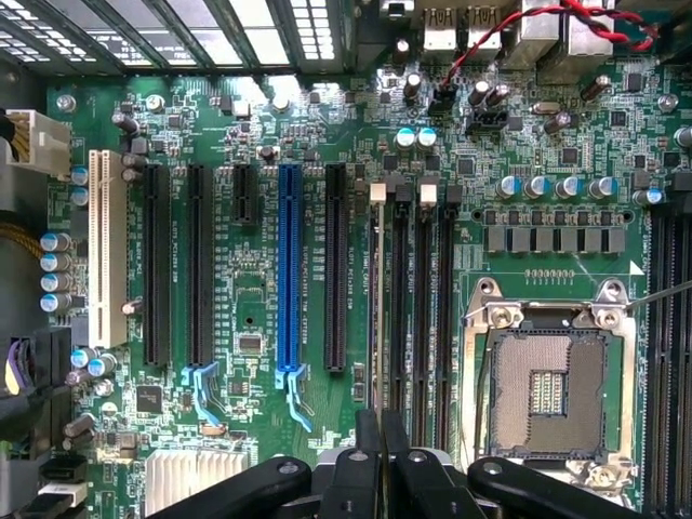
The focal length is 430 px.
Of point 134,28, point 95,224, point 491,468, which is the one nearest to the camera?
point 491,468

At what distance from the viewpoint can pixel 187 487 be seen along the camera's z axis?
19.2 centimetres

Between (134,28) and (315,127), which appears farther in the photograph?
(315,127)

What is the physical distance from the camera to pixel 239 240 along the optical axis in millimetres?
195

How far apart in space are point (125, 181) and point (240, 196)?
0.170ft

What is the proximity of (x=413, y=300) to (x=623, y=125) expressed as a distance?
0.121m

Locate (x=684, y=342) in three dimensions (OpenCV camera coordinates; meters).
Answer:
(0.148, 0.034, 0.183)

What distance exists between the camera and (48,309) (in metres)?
0.189

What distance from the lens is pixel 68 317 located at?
197mm

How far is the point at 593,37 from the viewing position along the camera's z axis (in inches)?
6.22

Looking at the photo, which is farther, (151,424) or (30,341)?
(151,424)

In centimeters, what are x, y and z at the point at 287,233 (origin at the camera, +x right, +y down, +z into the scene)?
(-2.5, -1.4, 18.6)

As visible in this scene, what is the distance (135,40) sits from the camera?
16.6cm

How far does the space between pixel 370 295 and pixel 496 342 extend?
0.060 m

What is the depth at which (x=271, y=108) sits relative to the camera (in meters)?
0.193

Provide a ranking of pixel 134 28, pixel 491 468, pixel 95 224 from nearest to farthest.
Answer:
pixel 491 468 < pixel 134 28 < pixel 95 224

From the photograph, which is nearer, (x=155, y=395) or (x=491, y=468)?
(x=491, y=468)

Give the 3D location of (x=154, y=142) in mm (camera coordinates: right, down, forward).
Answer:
(-88, -56, 194)

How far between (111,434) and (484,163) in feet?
0.699

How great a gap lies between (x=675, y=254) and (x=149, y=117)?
24.5cm

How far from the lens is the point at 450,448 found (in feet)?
0.628

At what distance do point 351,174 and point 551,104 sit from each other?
0.093 m

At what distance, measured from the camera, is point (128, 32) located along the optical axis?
6.30 inches
